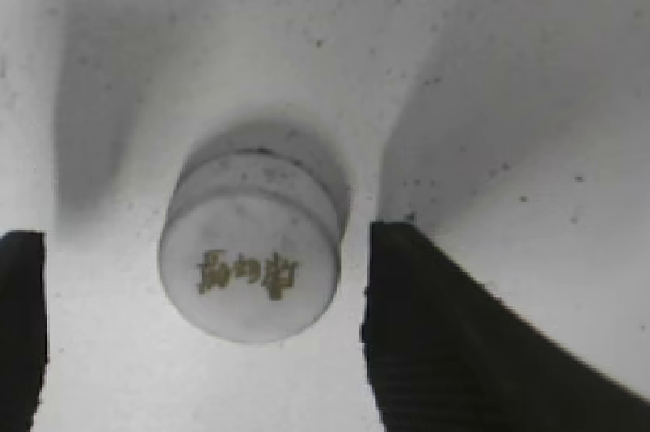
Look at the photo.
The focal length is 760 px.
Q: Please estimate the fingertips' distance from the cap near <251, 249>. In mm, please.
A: Around 13 mm
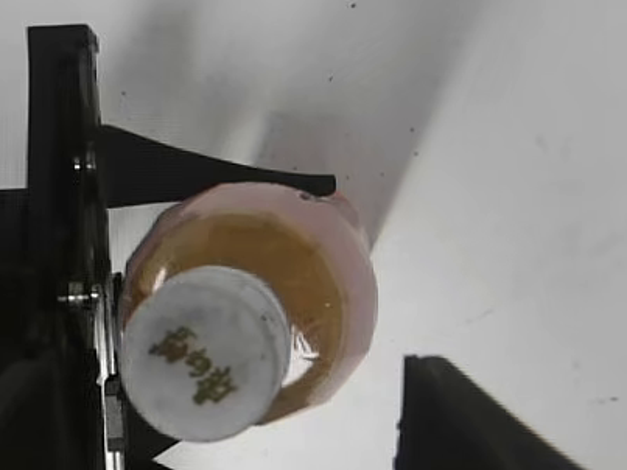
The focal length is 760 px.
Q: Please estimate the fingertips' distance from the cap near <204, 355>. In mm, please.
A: Around 11 mm
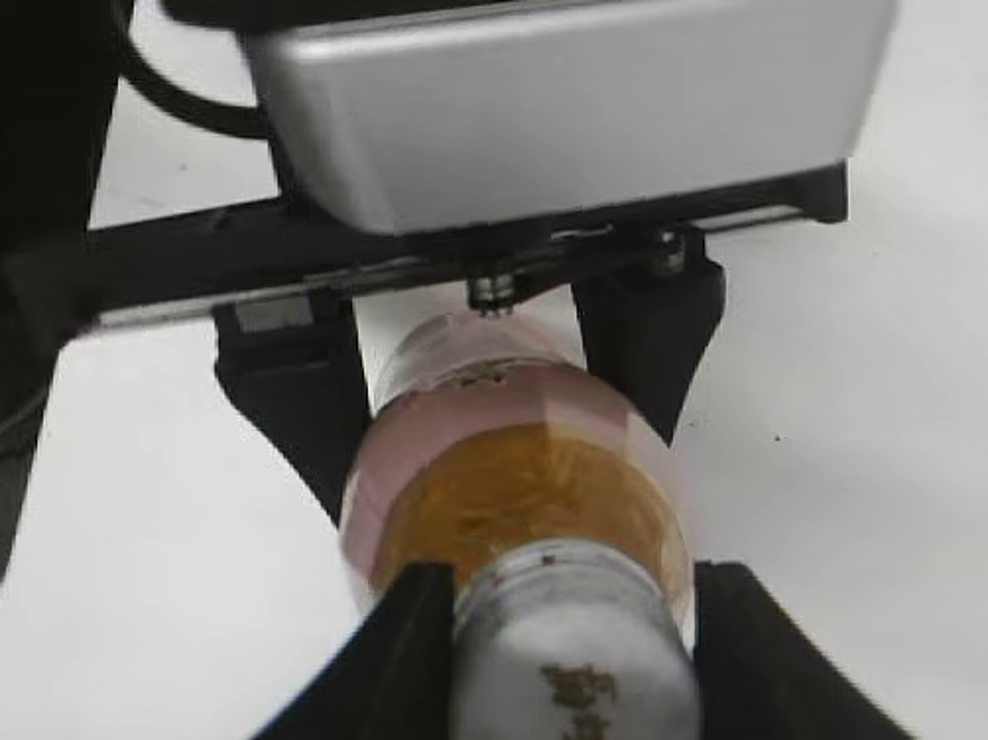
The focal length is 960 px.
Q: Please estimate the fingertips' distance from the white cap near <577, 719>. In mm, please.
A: Around 20 mm
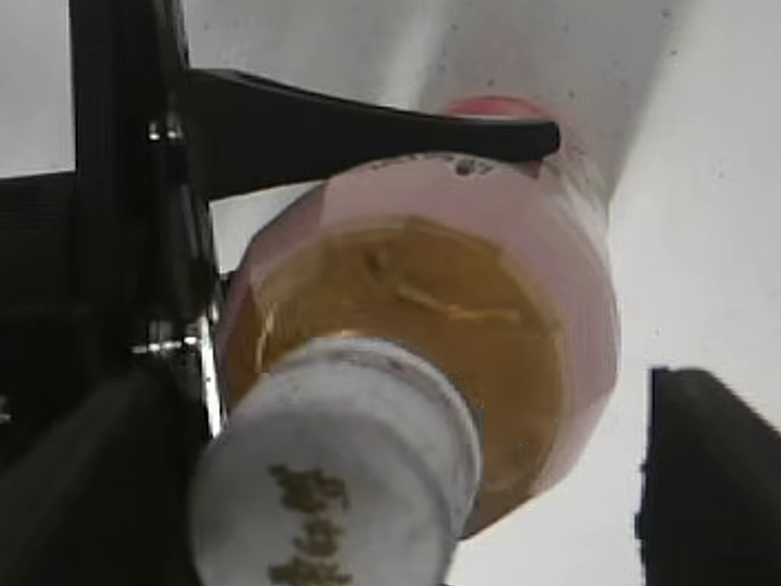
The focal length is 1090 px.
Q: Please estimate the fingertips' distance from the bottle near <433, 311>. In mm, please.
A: Around 24 mm
